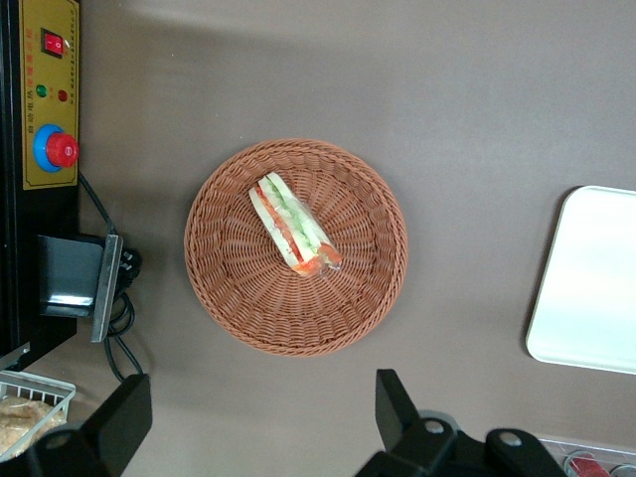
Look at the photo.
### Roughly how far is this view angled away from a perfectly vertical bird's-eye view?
11 degrees.

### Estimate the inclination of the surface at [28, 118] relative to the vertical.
2 degrees.

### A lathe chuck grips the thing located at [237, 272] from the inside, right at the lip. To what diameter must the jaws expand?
27 cm.

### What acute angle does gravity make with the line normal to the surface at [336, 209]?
4 degrees.

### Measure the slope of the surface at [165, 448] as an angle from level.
0 degrees.

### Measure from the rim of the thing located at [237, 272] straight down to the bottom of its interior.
4 cm.

